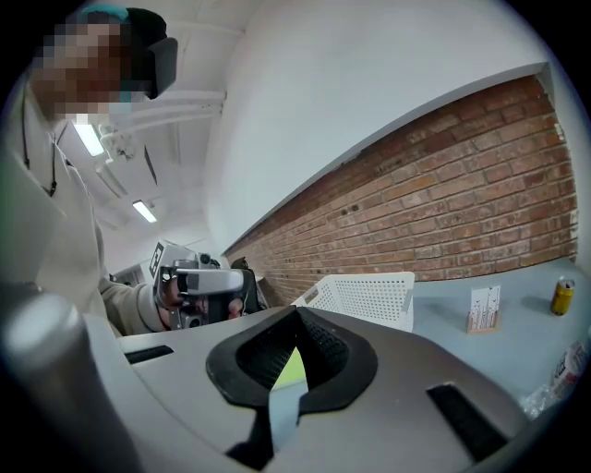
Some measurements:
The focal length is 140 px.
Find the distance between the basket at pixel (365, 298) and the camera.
Approximately 18.2 in.

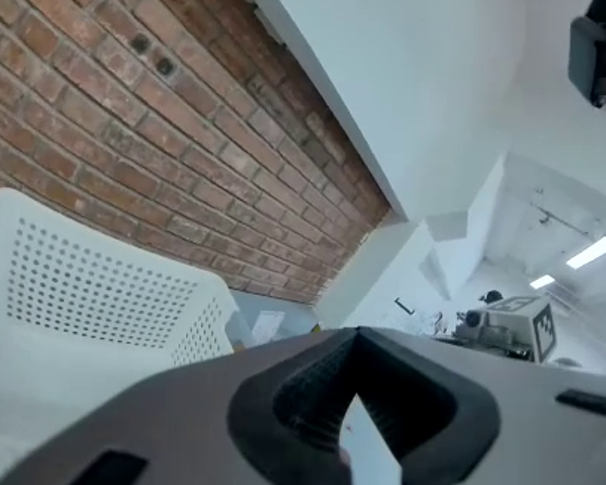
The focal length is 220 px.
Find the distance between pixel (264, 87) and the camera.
Approximately 19.3 in.

